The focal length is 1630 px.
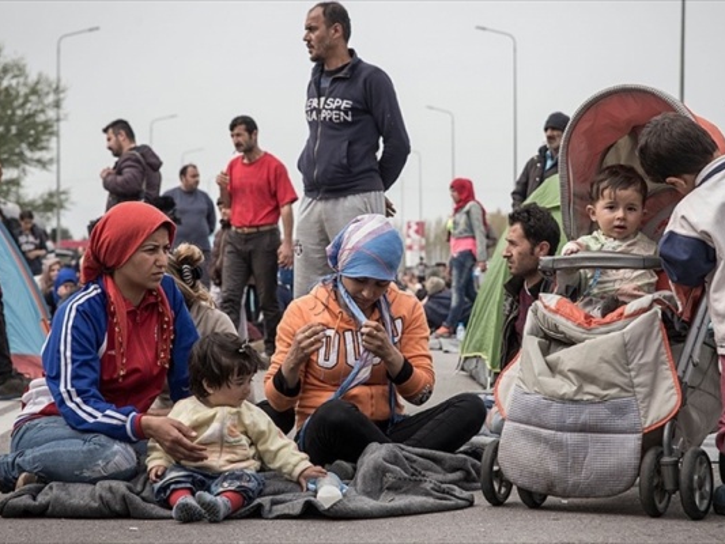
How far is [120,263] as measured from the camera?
6.30 meters

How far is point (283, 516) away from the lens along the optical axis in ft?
18.7

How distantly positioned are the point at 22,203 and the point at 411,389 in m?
66.8

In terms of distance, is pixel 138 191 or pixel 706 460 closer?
pixel 706 460

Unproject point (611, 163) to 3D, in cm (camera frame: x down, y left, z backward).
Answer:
(-47, -107, -701)

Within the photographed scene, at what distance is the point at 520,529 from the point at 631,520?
17.2 inches

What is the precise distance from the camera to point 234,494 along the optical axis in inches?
227

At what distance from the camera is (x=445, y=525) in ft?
17.9

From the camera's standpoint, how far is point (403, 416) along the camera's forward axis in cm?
694

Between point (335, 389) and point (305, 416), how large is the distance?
0.17m

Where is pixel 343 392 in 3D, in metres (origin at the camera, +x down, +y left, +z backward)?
(0.49, 0.08, -6.64)

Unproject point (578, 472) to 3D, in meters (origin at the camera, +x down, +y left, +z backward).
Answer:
(0.69, -0.75, -5.63)

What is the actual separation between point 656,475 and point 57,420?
7.51 ft

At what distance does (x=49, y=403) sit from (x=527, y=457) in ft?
6.31

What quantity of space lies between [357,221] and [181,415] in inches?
49.2

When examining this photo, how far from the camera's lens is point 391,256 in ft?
21.6

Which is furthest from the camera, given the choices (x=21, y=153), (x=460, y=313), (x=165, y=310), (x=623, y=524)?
(x=21, y=153)

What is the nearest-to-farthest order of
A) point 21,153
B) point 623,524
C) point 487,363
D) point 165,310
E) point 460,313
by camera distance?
1. point 623,524
2. point 165,310
3. point 487,363
4. point 460,313
5. point 21,153

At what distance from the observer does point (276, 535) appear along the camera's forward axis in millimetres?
5326

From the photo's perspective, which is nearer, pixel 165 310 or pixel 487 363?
pixel 165 310

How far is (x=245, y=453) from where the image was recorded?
6063 mm

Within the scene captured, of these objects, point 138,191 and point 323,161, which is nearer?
point 323,161

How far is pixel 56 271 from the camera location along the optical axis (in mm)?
21607
